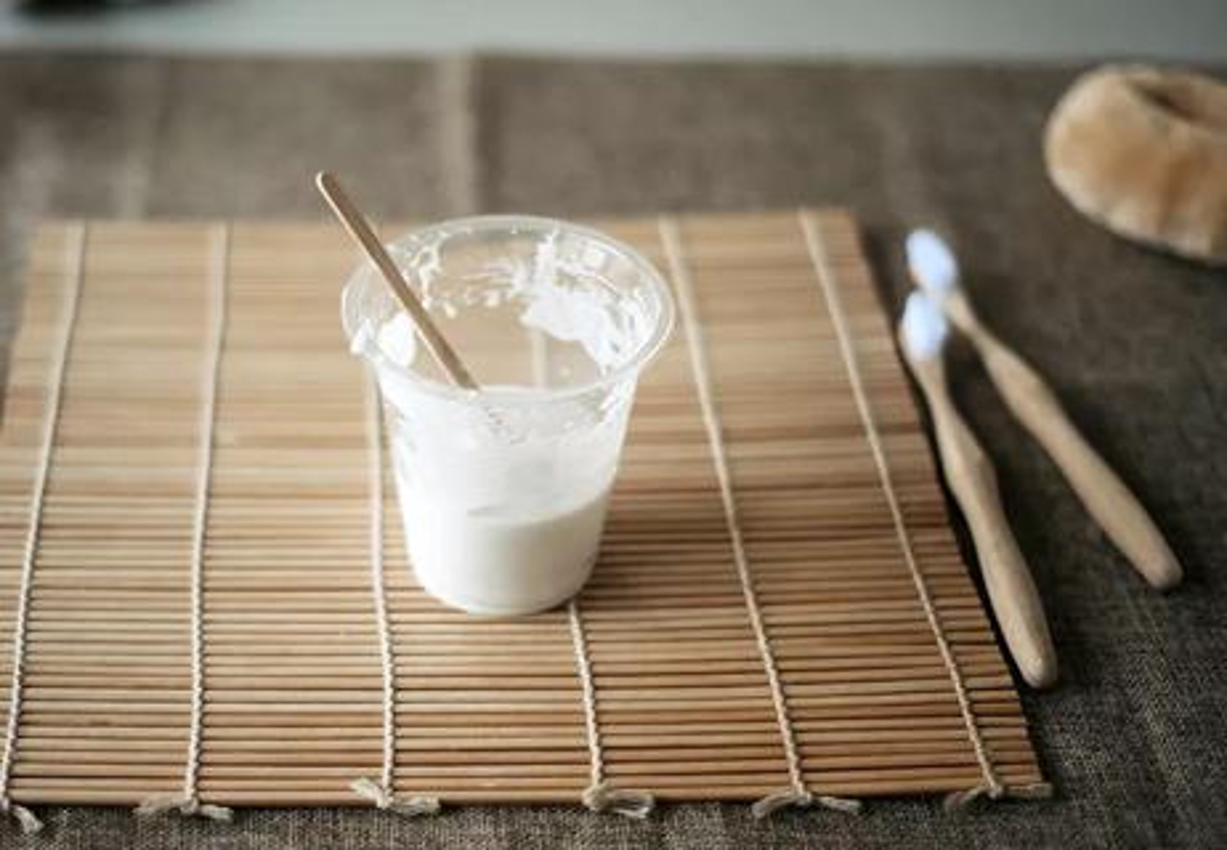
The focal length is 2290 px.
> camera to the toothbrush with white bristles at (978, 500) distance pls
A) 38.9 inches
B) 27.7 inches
B)
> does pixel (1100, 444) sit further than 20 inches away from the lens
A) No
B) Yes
B)
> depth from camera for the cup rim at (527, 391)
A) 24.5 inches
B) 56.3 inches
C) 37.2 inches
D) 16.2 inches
A)
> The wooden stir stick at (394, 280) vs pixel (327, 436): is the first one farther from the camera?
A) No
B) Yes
A)
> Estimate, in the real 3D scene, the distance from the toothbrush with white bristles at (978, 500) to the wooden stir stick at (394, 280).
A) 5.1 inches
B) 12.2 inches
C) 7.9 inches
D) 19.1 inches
C)
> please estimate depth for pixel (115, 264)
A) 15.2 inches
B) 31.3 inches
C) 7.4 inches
B)
